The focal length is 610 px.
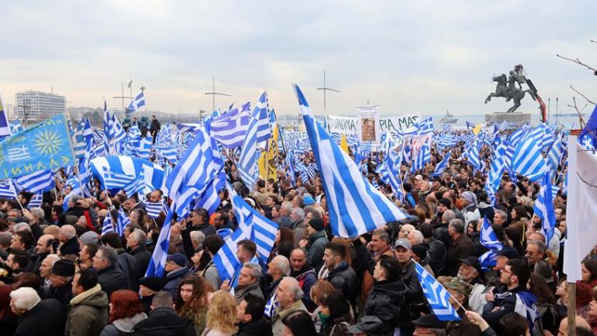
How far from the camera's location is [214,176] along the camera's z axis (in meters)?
8.93

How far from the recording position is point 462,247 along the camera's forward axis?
806 centimetres

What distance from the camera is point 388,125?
23766 millimetres

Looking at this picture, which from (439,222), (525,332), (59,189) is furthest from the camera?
(59,189)

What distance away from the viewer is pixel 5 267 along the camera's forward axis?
7309 millimetres

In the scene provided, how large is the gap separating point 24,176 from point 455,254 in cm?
890

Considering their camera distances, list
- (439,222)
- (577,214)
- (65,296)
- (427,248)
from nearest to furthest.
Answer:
(577,214)
(65,296)
(427,248)
(439,222)

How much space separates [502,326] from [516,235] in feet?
12.3

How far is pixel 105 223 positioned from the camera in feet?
32.3

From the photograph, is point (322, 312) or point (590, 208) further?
point (322, 312)

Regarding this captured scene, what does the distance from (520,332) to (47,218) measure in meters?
10.2

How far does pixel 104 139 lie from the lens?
695 inches

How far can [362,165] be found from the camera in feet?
68.4

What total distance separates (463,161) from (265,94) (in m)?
14.6

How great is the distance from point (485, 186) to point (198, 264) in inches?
337

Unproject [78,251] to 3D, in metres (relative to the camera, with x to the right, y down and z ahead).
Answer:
(-2.99, 1.14, 8.29)

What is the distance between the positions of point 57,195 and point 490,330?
14192mm

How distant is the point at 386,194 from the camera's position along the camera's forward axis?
46.9 ft

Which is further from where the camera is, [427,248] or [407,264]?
[427,248]

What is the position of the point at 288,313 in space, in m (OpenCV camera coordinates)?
(-0.09, 1.29, 5.38)

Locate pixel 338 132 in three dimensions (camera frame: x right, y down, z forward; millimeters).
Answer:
(1601, -1414, 24375)

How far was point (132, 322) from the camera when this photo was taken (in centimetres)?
521
